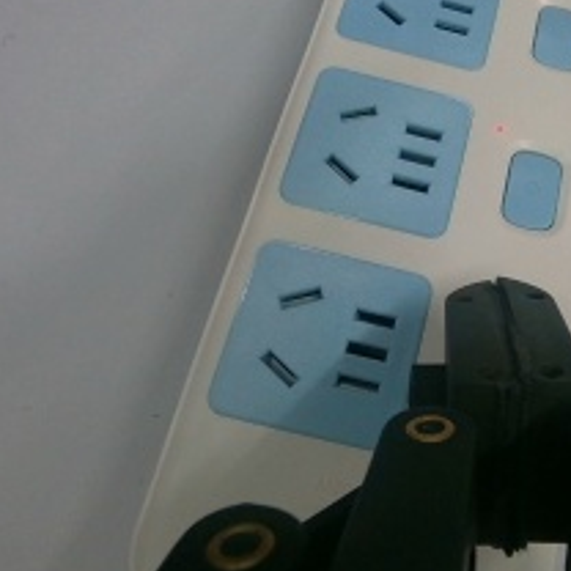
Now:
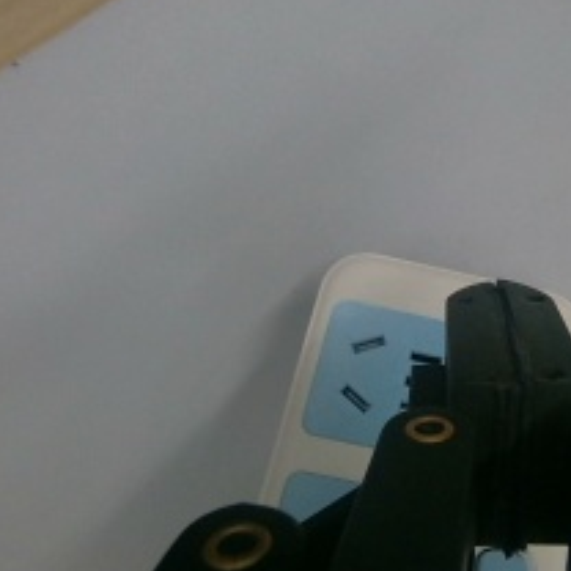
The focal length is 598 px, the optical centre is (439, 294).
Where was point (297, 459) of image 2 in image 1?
[330, 60]
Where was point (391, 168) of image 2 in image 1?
out of view
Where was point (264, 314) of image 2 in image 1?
out of view
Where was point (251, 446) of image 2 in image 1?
[278, 109]
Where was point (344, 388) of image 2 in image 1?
[378, 5]
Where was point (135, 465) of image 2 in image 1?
[162, 117]
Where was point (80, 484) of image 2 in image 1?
[107, 129]
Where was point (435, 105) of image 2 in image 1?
out of view
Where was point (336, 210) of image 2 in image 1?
out of view
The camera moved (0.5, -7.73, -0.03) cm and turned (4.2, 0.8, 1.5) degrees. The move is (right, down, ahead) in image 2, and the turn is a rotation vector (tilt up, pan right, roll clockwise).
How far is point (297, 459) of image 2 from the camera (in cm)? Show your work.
Match in image 1: (330, 60)
Lens distortion: small
Corrected for the turn = (330, 60) rotated by (-4.2, -0.8, -1.5) degrees = (319, 112)
Parallax in y = 112 - 459 = -347 px
Pixels from centre = 112 - 294 = -182 px
Depth = (focal length · move down - pixels from centre · move ahead) / parallax = (598 · (-7.73) - (-182) · (-0.03)) / (-347) = (-4622.54 - 5.46) / (-347) = -4628 / (-347) = 13.3 cm
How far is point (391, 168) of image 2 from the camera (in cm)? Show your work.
Match in image 1: out of view, so can't triangulate
Depth ≈ 20.1 cm
